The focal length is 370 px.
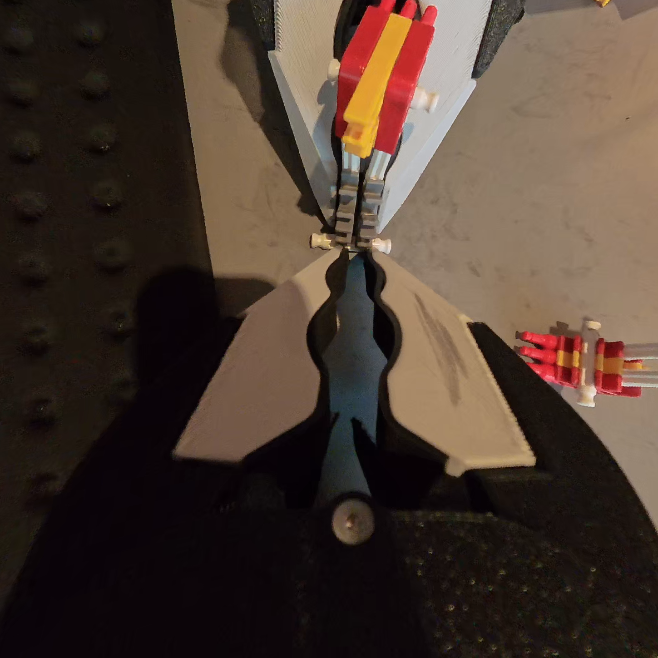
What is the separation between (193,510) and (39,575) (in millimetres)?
19

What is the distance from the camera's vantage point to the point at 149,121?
5.19 inches

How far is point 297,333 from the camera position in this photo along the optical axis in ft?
0.301

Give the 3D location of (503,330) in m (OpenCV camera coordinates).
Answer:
(0.076, -0.001, 0.154)

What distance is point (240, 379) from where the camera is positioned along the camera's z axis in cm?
8.1

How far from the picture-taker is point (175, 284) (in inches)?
5.04

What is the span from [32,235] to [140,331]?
0.047m

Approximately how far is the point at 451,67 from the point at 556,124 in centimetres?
10.3

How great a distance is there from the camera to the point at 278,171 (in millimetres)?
154

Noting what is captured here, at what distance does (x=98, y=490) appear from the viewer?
0.213 ft

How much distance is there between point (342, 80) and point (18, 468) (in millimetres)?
140

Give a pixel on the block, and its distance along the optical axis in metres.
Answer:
(375, 78), 0.083 metres

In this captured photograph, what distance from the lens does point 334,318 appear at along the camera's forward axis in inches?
4.22

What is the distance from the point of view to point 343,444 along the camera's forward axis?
0.144 meters

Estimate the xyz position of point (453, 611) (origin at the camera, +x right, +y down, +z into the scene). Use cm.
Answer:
(1.5, 3.3, 4.6)
